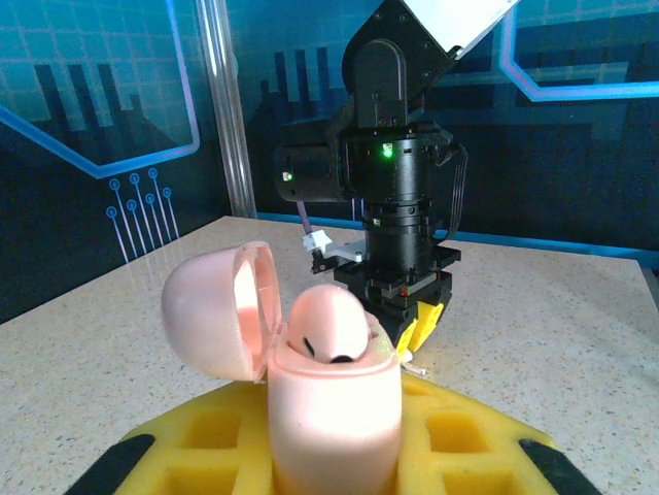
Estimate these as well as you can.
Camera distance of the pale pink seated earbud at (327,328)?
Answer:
5.9 centimeters.
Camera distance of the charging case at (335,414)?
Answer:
5.1 centimeters.
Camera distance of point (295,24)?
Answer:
67.9 centimeters.
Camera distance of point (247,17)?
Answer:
71.3 centimeters.
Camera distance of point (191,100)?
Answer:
73.0 centimeters.
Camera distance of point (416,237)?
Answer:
31.7 centimeters.
